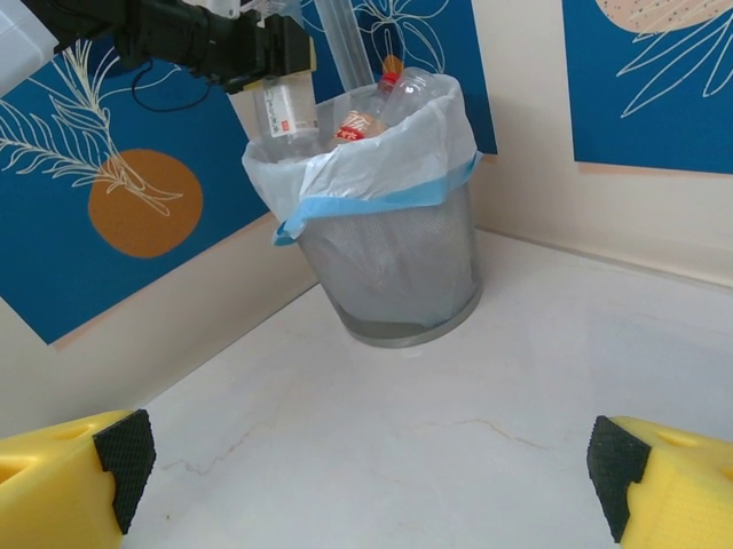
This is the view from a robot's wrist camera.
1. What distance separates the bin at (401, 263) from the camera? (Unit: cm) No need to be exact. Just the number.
51
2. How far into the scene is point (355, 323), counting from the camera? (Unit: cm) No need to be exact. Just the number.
62
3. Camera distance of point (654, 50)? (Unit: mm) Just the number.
448
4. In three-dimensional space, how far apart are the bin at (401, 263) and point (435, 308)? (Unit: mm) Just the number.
90
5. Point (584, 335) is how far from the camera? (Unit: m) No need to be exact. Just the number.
0.51
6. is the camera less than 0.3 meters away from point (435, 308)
No
